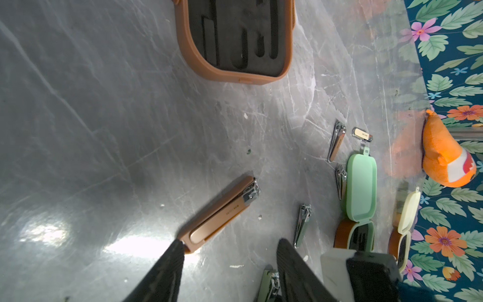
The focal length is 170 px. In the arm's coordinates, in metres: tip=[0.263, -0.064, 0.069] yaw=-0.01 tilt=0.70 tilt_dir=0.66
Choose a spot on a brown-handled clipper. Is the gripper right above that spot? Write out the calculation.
Brown-handled clipper: pixel (208, 223)
Going straight down, the gripper lands at: (195, 212)
Gap right in the image ~ 0.008 m
Gap up in the image ~ -0.008 m
Image right, in the arm's axes = (cos(yaw), sin(yaw)) = (cos(-0.01), sin(-0.01)) = (1.000, -0.010)
Image up, in the arm's axes = (-sin(yaw), cos(yaw)) = (0.010, 1.000)
Move = gap right * image right + gap up * image up = 0.008 * (1.000, -0.010) + (-0.008) * (0.010, 1.000) = (0.008, -0.008) m
Target = tip + move = (0.263, -0.064) + (0.008, -0.008) = (0.271, -0.072) m
Length of the move = sqrt(0.008**2 + (-0.008)**2) = 0.011 m
Lined up (within 0.02 m)? 0.011 < 0.02, so yes
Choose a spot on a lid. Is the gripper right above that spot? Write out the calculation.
Lid: pixel (361, 165)
Going straight down, the gripper lands at: (195, 212)
Gap right in the image ~ 0.315 m
Gap up in the image ~ 0.015 m
Image right, in the arm's axes = (cos(yaw), sin(yaw)) = (cos(-0.01), sin(-0.01)) = (1.000, -0.010)
Image up, in the arm's axes = (-sin(yaw), cos(yaw)) = (0.010, 1.000)
Move = gap right * image right + gap up * image up = 0.315 * (1.000, -0.010) + 0.015 * (0.010, 1.000) = (0.315, 0.012) m
Target = tip + move = (0.263, -0.064) + (0.315, 0.012) = (0.578, -0.052) m
Length of the move = sqrt(0.315**2 + 0.012**2) = 0.315 m
Lined up (within 0.02 m)? 0.315 >= 0.02, so no
